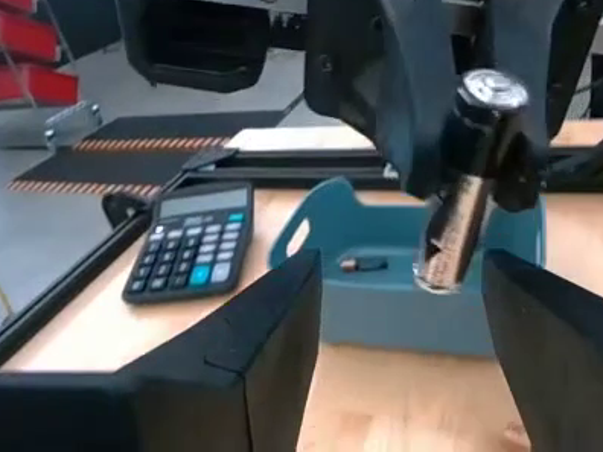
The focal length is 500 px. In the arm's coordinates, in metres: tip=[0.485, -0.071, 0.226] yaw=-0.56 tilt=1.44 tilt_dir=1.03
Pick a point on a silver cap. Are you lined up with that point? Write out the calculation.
Silver cap: at (474, 145)
Going straight down, the gripper lands at: (413, 268)
Gap right in the picture ≈ 0.013 m
Gap up in the picture ≈ -0.015 m, after correcting for the viewing angle (in raw pixels, the point is above the landing spot)
Picture right, in the arm's axes = (cos(yaw), sin(yaw)) = (cos(-0.56), sin(-0.56)) = (0.847, -0.531)
Picture up, in the arm's axes = (-sin(yaw), cos(yaw)) = (0.531, 0.847)
Move = gap right × picture right + gap up × picture up = 0.013 × (0.847, -0.531) + (-0.015) × (0.531, 0.847) = (0.003, -0.020) m
Target = tip + move = (0.485, -0.071) + (0.003, -0.020) = (0.488, -0.091) m
Length of the move = √(0.003² + (-0.020)²) = 0.02022 m
Lined up (within 0.02 m)? 0.02022 ≥ 0.02, so no
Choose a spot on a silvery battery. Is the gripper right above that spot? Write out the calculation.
Silvery battery: at (459, 194)
Going straight down, the gripper lands at: (413, 268)
Gap right in the picture ≈ 0.010 m
Gap up in the picture ≈ -0.012 m, after correcting for the viewing angle (in raw pixels, the point is above the landing spot)
Picture right, in the arm's axes = (cos(yaw), sin(yaw)) = (cos(-0.56), sin(-0.56)) = (0.847, -0.531)
Picture up, in the arm's axes = (-sin(yaw), cos(yaw)) = (0.531, 0.847)
Move = gap right × picture right + gap up × picture up = 0.010 × (0.847, -0.531) + (-0.012) × (0.531, 0.847) = (0.002, -0.015) m
Target = tip + move = (0.485, -0.071) + (0.002, -0.015) = (0.487, -0.086) m
Length of the move = √(0.002² + (-0.015)²) = 0.015 m
Lined up (within 0.02 m)? 0.015 < 0.02, so yes
